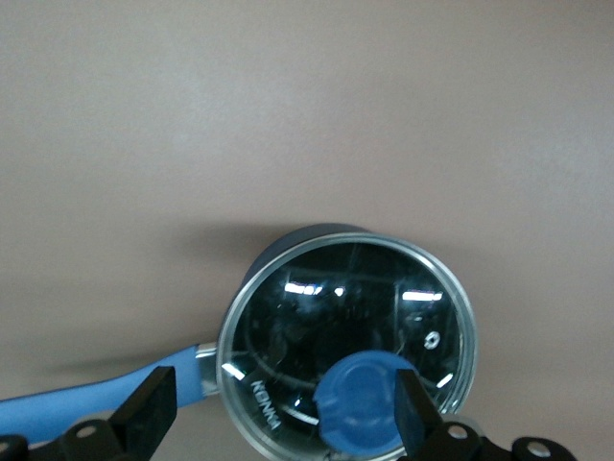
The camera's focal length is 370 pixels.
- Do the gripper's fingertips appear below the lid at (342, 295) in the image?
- Yes.
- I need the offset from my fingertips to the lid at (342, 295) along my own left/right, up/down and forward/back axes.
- Right: 3.0 cm, up: 1.8 cm and forward: 7.3 cm.
